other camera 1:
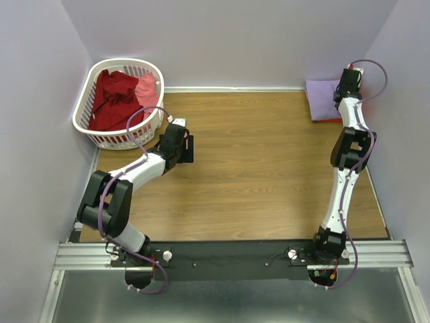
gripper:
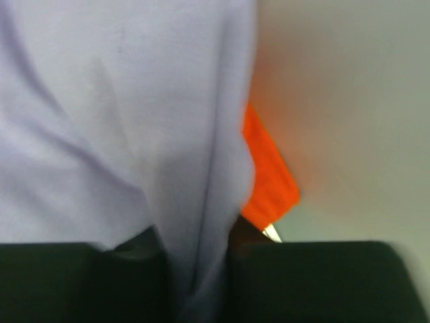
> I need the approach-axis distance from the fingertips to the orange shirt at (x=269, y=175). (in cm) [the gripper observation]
4.6
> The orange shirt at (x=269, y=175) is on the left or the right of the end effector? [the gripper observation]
right
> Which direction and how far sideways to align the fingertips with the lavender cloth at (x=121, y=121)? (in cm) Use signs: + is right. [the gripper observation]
-5.4
